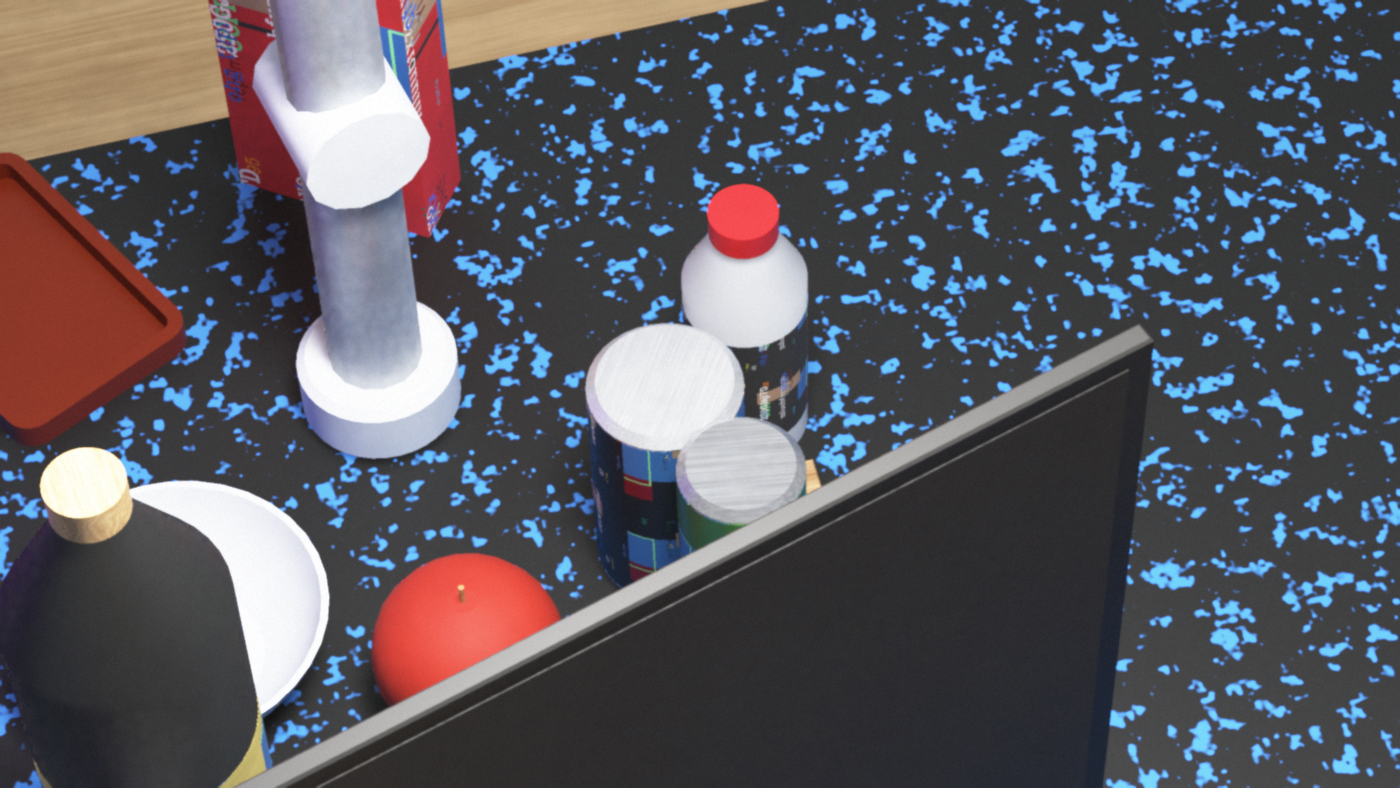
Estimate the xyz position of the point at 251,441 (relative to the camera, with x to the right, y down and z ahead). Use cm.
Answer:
(-20.2, 2.1, 178.6)

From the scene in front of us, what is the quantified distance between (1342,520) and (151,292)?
0.548 metres

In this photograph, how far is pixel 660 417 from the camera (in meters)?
1.638

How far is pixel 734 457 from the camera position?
5.283 ft

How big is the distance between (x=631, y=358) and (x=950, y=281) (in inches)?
9.05

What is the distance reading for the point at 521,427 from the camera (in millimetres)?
1788

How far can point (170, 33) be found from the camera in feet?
9.286

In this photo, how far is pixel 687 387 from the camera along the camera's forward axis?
5.403ft

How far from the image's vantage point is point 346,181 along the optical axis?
5.333 ft

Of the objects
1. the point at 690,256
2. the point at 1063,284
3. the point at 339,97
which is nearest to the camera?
the point at 339,97

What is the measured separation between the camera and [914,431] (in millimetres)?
1781

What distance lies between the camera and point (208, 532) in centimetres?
173.1

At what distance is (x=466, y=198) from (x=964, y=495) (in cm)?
67.6

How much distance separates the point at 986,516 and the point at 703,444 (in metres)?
0.377

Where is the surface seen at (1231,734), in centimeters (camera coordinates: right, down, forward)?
(22.5, 14.4, 168.4)

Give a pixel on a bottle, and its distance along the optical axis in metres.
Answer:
[127,642], 1.420 metres

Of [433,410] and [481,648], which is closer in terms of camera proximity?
[481,648]

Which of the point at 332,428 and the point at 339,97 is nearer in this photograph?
the point at 339,97
